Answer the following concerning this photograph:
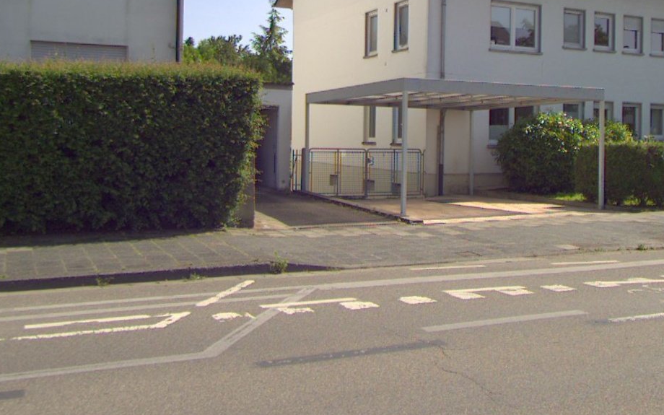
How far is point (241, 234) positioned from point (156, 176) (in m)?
1.86

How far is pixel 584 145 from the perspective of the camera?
16594 mm

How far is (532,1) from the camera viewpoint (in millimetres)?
21294

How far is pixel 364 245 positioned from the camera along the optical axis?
966 cm

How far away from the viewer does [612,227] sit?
12149 millimetres

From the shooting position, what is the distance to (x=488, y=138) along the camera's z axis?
820 inches

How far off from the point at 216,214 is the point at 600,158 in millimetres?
9308

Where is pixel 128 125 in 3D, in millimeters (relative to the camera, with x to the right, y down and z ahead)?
(-2915, -1144, 10166)

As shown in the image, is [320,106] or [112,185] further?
[320,106]

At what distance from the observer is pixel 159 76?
10286 mm

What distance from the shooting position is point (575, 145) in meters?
16.9

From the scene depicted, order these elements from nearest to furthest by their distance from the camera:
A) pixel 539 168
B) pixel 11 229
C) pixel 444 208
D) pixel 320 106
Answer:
1. pixel 11 229
2. pixel 444 208
3. pixel 539 168
4. pixel 320 106

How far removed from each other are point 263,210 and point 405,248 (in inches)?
141

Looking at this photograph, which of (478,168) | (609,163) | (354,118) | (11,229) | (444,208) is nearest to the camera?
(11,229)

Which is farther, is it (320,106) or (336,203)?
(320,106)

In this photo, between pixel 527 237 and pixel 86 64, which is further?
pixel 527 237

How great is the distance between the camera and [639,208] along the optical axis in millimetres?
14421

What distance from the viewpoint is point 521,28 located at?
22826 millimetres

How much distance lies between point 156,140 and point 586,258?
244 inches

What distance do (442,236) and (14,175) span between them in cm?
618

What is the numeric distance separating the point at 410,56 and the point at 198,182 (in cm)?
1103

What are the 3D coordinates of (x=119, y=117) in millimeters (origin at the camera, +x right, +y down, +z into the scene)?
(-3056, -1248, 10177)

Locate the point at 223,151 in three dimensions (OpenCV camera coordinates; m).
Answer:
(-1.67, -0.85, 10.94)
